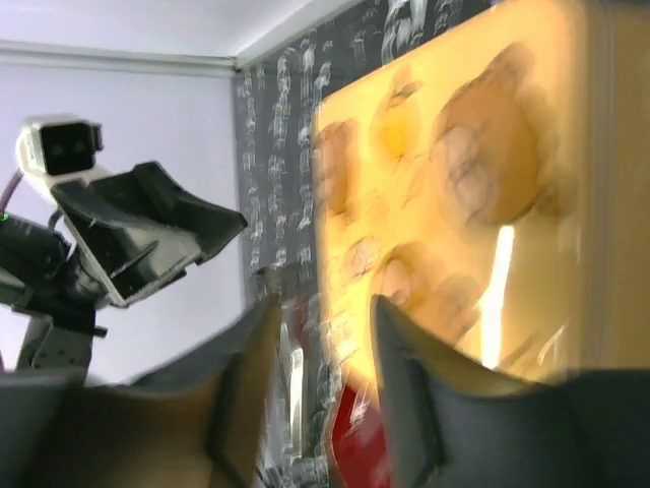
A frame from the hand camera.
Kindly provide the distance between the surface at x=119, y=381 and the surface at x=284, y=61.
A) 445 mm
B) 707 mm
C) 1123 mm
B) 707 mm
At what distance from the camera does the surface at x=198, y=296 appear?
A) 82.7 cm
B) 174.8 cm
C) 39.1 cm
A) 82.7 cm
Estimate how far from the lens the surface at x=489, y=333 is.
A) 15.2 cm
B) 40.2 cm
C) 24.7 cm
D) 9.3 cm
A) 15.2 cm
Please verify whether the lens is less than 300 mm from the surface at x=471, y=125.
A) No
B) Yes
B) Yes
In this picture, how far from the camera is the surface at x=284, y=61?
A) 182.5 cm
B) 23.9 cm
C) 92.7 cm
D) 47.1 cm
D) 47.1 cm
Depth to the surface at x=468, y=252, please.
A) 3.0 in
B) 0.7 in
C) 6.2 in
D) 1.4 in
C) 6.2 in
